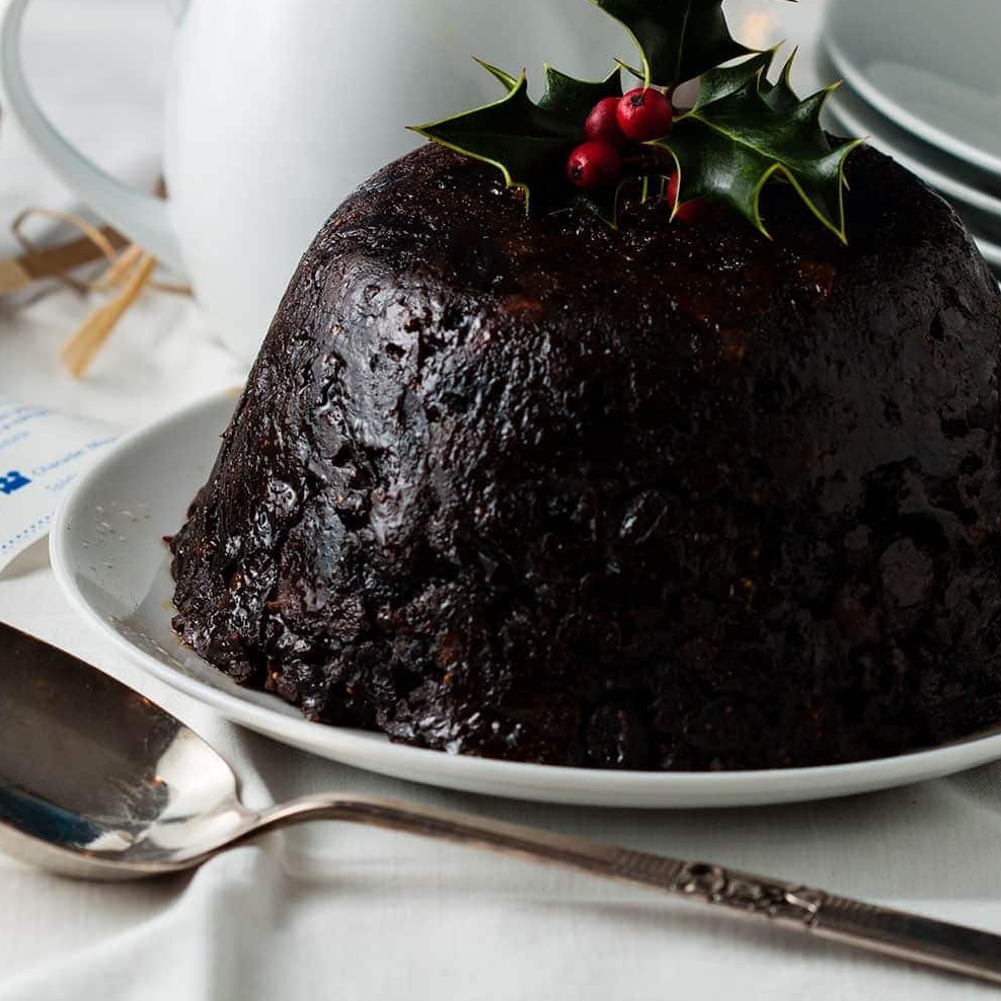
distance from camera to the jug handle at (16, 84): 56.1 cm
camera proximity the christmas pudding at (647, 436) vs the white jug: the christmas pudding
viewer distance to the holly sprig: 43.5 cm
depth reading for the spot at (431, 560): 42.5 cm
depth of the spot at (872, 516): 42.8 cm
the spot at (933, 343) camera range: 43.6 cm
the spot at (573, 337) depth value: 41.9 cm
